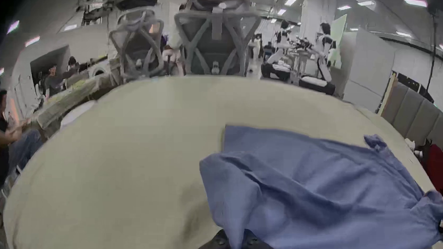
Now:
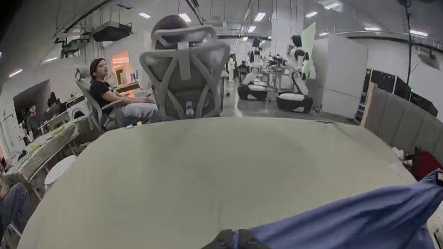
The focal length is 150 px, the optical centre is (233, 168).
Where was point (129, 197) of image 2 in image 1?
[152, 119]
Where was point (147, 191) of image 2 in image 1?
[171, 115]
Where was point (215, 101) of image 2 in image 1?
[241, 66]
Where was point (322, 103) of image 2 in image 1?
[344, 93]
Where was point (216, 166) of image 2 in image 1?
[240, 105]
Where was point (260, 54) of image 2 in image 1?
[287, 36]
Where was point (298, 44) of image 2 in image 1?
[327, 32]
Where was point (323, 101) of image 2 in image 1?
[345, 91]
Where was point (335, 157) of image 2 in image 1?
[350, 123]
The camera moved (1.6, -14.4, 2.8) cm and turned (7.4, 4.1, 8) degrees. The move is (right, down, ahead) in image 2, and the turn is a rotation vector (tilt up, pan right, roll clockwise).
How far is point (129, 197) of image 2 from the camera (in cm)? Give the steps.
Same point in image 1: (152, 119)
Lens distortion: too large to triangulate
Estimated depth ≈ 36.2 cm
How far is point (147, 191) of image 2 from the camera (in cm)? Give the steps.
Same point in image 1: (171, 115)
Lens distortion: too large to triangulate
Estimated depth ≈ 38.4 cm
